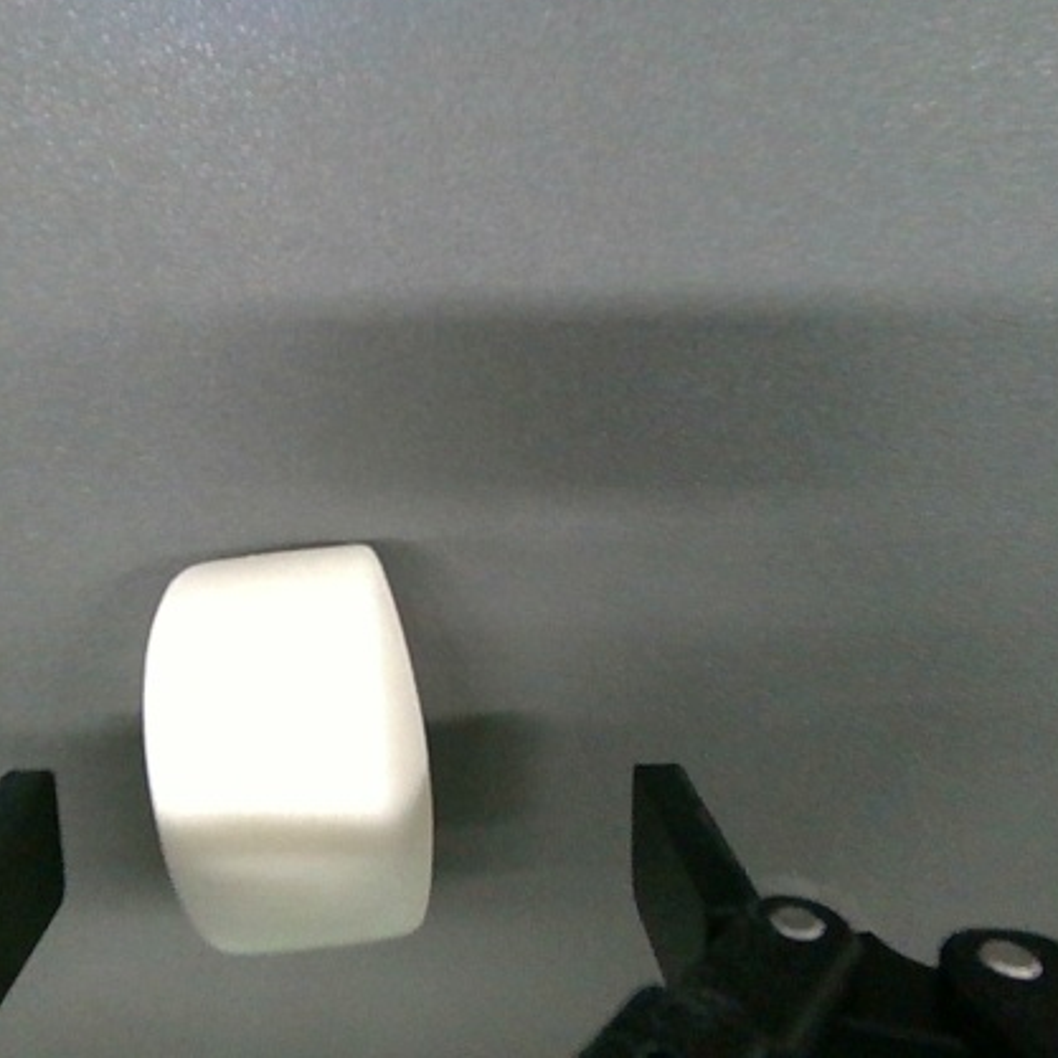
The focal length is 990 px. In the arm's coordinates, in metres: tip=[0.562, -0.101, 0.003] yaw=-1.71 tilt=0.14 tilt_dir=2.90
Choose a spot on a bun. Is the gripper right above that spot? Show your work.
Bun: at (290, 782)
Where the gripper would land: (349, 831)
Offset right in the image ≈ -0.005 m
Offset up in the image ≈ 0.024 m
Image right, in the arm's axes = (cos(yaw), sin(yaw)) = (cos(-1.71), sin(-1.71)) = (-0.139, -0.990)
Image up, in the arm's axes = (-sin(yaw), cos(yaw)) = (0.990, -0.139)
Move = offset right * image right + offset up * image up = -0.005 * (-0.139, -0.990) + 0.024 * (0.990, -0.139) = (0.024, 0.002) m
New position = tip + move = (0.562, -0.101) + (0.024, 0.002) = (0.586, -0.099) m
Distance to move = sqrt(0.024^2 + 0.002^2) = 0.024 m
Lined up (within 0.02 m)? 0.024 >= 0.02, so no
